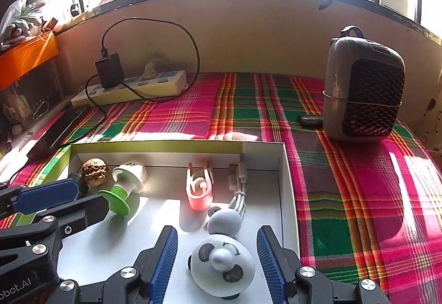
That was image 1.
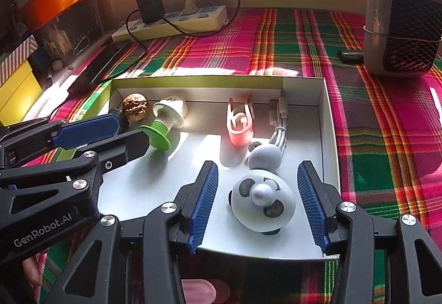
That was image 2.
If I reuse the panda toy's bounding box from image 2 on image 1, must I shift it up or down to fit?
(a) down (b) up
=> a
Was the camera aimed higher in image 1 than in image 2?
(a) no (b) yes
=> b
